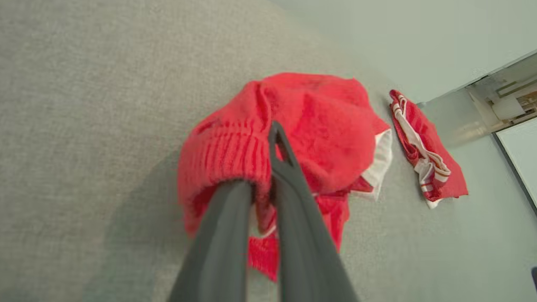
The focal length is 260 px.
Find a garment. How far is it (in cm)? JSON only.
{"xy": [435, 166], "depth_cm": 39.3}
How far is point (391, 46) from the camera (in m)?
0.890
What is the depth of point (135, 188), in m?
0.158
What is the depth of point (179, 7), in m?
0.252
